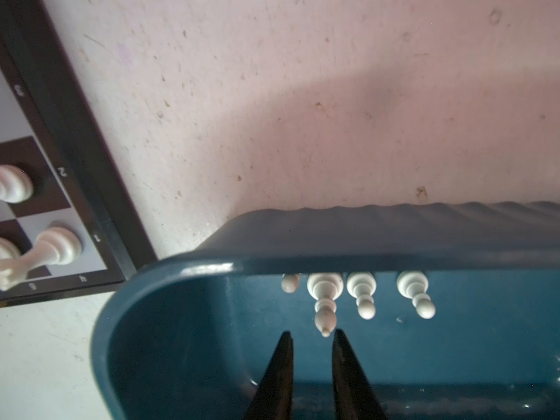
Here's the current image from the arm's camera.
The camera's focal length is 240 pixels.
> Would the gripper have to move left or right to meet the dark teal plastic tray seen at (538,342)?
right
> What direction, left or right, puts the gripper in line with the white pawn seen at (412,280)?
right
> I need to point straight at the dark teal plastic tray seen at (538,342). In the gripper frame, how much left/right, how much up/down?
right: 13.9 cm; down: 4.3 cm
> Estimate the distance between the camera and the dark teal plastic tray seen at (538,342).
roughly 14.1 cm
